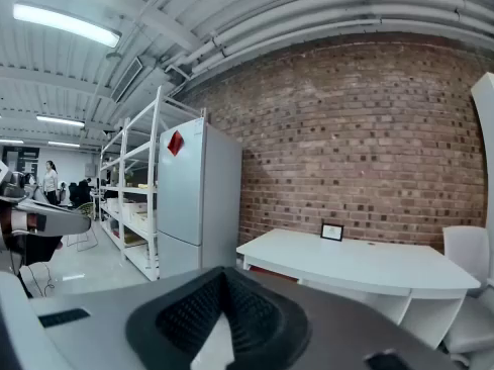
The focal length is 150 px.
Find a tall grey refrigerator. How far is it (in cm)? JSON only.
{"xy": [200, 161], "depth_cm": 95.2}
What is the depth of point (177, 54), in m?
1.50
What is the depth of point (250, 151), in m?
1.43
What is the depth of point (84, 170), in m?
4.65
